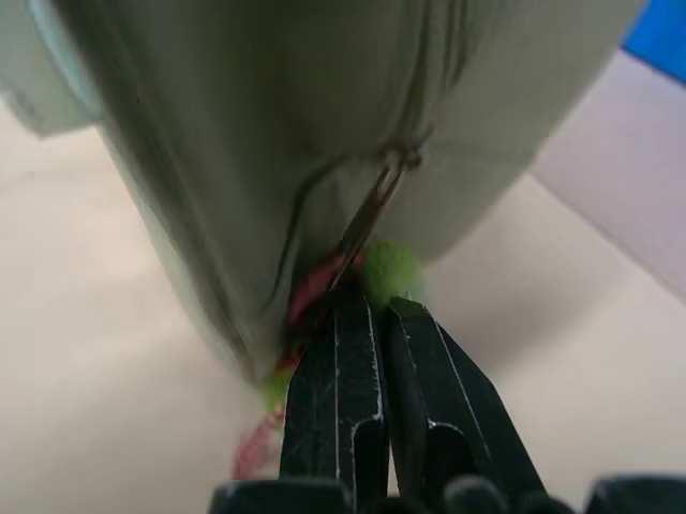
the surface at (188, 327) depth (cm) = 13.3
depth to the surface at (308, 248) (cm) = 8.1
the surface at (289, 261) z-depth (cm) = 8.0
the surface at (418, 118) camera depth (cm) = 7.8
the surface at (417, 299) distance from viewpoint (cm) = 9.0
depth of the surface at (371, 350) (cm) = 7.0
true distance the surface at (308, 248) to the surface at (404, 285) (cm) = 2.2
